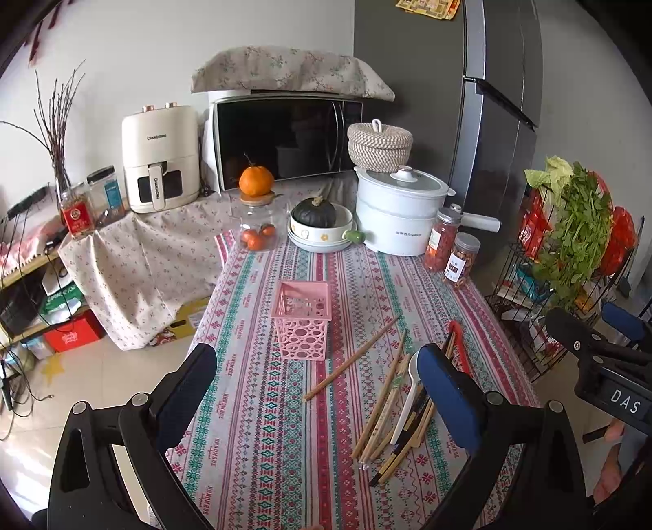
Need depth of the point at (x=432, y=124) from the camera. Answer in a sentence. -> That's 659 millimeters.
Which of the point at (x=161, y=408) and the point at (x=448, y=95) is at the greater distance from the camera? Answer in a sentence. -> My answer is the point at (x=448, y=95).
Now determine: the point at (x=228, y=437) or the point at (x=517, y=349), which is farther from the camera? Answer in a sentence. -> It would be the point at (x=517, y=349).
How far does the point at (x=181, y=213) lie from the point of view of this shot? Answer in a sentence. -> The depth is 622 millimeters.
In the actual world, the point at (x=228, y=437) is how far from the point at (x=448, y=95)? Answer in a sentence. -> I get 985 millimeters.
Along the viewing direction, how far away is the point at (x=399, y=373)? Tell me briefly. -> 349 millimeters, roughly.
